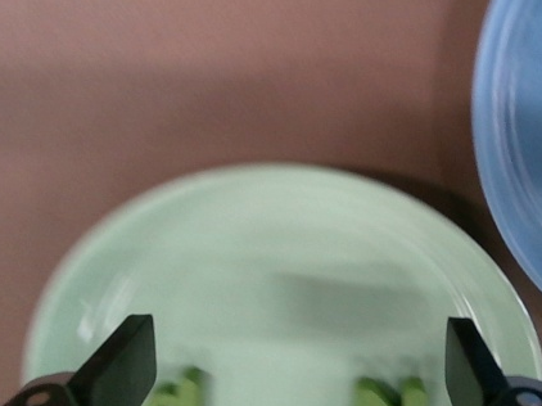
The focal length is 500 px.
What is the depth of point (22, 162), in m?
0.199
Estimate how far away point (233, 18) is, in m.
0.186
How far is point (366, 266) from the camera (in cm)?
19.8
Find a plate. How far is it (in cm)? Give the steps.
Pixel: (292, 283)
Edges: (37, 312), (524, 312)
Size in the image = 524 - 37 = 487 px
Actual size ≈ 17.7 cm
Depth = focal length × actual size / size in the image = 500 × 17.7 / 487 = 18.2 cm
